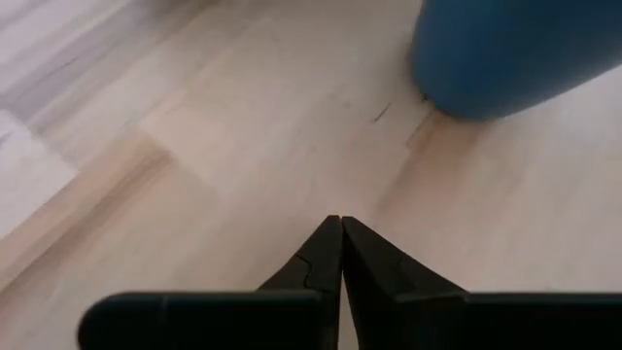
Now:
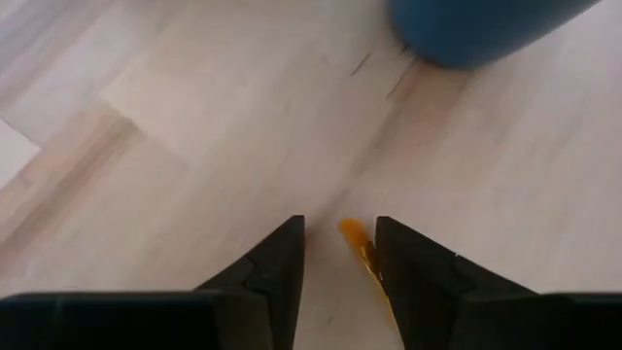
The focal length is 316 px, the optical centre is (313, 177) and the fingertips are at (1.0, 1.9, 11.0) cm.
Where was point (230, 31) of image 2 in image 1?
[263, 74]
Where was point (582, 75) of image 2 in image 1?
[585, 135]
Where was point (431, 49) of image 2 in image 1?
[448, 99]
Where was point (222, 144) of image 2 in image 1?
[250, 177]
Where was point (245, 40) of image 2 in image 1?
[276, 83]
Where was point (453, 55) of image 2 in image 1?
[469, 107]
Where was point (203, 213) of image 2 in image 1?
[231, 242]
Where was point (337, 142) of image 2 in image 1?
[360, 182]
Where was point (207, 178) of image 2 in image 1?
[236, 209]
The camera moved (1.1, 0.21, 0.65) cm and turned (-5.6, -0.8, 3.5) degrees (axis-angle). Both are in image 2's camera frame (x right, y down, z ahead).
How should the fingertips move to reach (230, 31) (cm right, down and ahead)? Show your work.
In image 1: (263, 74)
Lens distortion: small
With the camera's turn undone = (263, 74) rotated by (5.6, 0.8, -3.5) degrees = (258, 42)
Shift in x = 258 - 230 = 28 px
Pixels from centre = 258 - 313 = -55 px
Depth = (focal length * move right - pixels from centre * move ahead) / shift = (316 * 1.1 - (-55) * 0.65) / 28 = (347.6 - (-35.75)) / 28 = 383.35 / 28 = 13.7 cm
Right of the camera = (x - centre x) * depth / focal length = (230 - 313) * 13.7 / 316 = -3.6 cm
Down from the camera = (y - centre y) * depth / focal length = (31 - 177) * 13.7 / 316 = -6.3 cm
From the fingertips = (right, down, depth) - fingertips = (-3.6, -6.3, 13.7) - (1.0, 1.9, 11.0) = (-4.6, -8.2, 2.7) cm
Between the fingers? no
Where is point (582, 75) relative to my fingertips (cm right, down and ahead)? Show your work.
In image 1: (585, 135)
Lens distortion: small
With the camera's turn undone = (585, 135) rotated by (5.6, 0.8, -3.5) degrees = (594, 85)
Shift in x = 594 - 582 = 12 px
Pixels from centre = 594 - 313 = 281 px
Depth = (focal length * move right - pixels from centre * move ahead) / shift = (316 * 1.1 - 281 * 0.65) / 12 = (347.6 - 182.65) / 12 = 164.95 / 12 = 13.7 cm
Right of the camera ~ 11.8 cm
Down from the camera ~ -4.5 cm
From the fingertips = (right, down, depth) - fingertips = (11.8, -4.5, 13.7) - (1.0, 1.9, 11.0) = (10.8, -6.4, 2.7) cm
Between the fingers? no
